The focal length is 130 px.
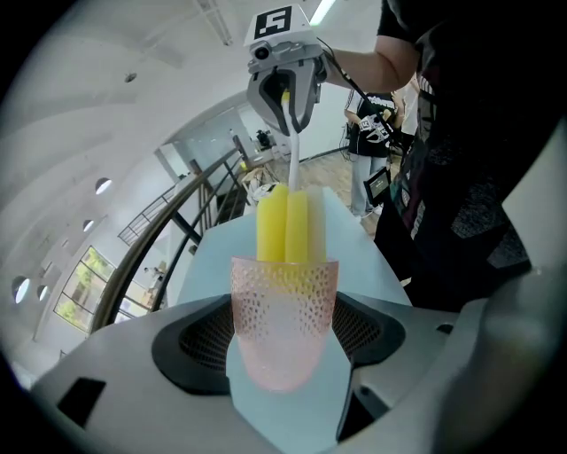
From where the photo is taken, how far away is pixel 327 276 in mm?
71

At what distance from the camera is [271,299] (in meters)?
0.065

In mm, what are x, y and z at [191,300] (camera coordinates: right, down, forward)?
(-376, 300, 452)

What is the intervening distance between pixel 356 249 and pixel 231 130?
367.3cm

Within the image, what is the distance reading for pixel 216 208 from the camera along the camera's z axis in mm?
3487

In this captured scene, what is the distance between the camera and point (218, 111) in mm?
2905

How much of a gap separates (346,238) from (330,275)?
41.3 centimetres

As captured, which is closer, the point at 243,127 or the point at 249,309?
the point at 249,309

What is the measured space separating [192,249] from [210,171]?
74.43 inches

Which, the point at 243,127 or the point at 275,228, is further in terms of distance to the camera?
the point at 243,127

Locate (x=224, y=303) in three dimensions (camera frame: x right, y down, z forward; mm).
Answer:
(-33, 44, 68)

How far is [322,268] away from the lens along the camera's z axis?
69mm

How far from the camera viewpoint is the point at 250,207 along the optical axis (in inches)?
85.98

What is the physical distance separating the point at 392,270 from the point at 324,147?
4.013m

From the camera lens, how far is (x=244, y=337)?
0.072 metres

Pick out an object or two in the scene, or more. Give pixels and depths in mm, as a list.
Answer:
- worktop (354,244): 411 mm
- pink cup (286,297): 65 mm
- brush (288,221): 86 mm

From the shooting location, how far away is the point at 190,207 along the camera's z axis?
8.815 ft
